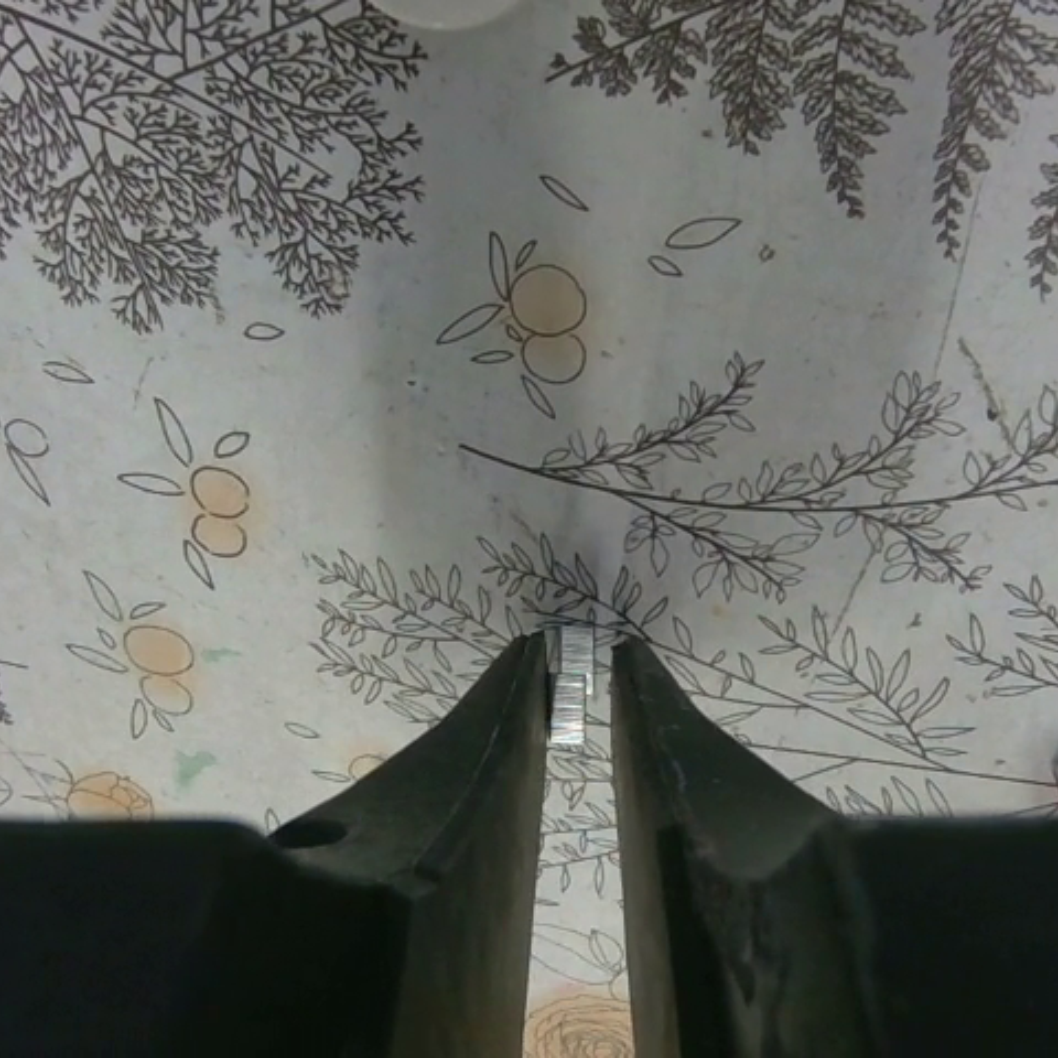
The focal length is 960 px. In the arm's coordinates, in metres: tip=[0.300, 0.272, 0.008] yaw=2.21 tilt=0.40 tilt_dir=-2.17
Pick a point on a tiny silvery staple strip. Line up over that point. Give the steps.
Tiny silvery staple strip: at (576, 633)
Where the gripper would land: (581, 640)
Offset right in the picture ≈ -0.001 m
Offset up in the picture ≈ 0.001 m
Picture right, in the arm's axes = (cos(yaw), sin(yaw)) = (cos(2.21), sin(2.21)) = (-0.597, 0.803)
Picture up, in the arm's axes = (-sin(yaw), cos(yaw)) = (-0.803, -0.597)
Move = offset right × picture right + offset up × picture up = -0.001 × (-0.597, 0.803) + 0.001 × (-0.803, -0.597) = (0.000, -0.001) m
Goal = tip + move = (0.300, 0.272) + (0.000, -0.001) = (0.300, 0.271) m
Length of the move = √(0.000² + (-0.001)²) = 0.001 m
Lined up before moving (within 0.02 m)? 0.001 < 0.02, so yes
